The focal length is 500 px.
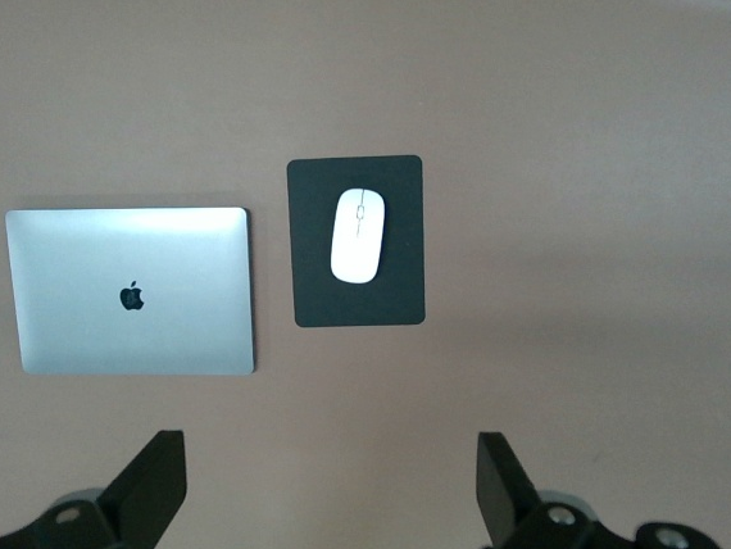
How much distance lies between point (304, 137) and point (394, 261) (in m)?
0.18

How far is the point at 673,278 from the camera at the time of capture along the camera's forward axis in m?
0.62

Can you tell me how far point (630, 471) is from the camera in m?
0.66

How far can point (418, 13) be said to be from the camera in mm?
575

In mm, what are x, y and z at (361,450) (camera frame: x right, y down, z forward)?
(-6, 233, 657)

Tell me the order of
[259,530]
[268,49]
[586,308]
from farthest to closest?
[259,530]
[586,308]
[268,49]

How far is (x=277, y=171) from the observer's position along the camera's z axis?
0.60m

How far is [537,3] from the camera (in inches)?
22.53

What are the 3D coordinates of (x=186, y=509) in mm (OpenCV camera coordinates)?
(-244, 320, 673)

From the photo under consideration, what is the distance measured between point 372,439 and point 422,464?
7.5 cm

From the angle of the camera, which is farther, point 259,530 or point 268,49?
point 259,530

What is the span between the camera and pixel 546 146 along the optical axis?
59.6 cm

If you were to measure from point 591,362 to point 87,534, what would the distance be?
25.26 inches

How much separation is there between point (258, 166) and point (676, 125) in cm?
50.5

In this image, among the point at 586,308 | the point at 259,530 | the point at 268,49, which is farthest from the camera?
the point at 259,530

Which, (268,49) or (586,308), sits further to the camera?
(586,308)

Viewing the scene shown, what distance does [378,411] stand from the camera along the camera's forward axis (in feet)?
2.13

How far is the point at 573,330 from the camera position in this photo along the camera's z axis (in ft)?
2.06

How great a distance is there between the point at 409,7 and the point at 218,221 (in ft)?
1.11

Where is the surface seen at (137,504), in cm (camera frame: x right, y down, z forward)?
(-5.5, 5.6, 11.9)

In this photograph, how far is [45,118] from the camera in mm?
598

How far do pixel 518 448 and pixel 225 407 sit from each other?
1.277 feet

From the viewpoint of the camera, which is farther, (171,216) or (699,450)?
(699,450)
